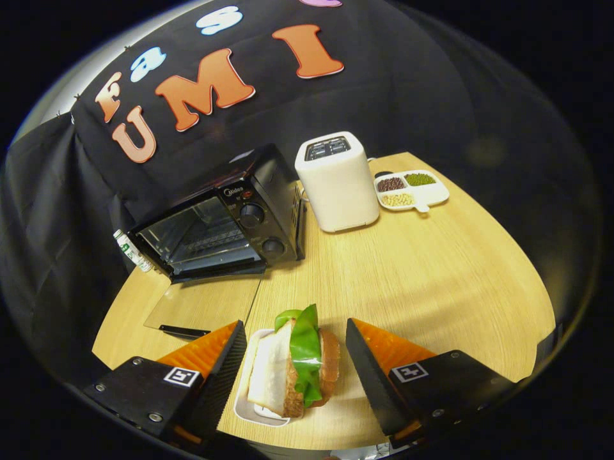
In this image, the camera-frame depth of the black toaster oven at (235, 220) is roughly 28.4cm.
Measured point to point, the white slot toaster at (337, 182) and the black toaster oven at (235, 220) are 16.9cm apart.
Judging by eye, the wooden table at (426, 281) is 25.0cm from the camera.
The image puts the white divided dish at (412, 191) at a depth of 39.2cm.
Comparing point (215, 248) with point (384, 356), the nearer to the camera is point (384, 356).
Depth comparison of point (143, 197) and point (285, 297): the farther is point (143, 197).
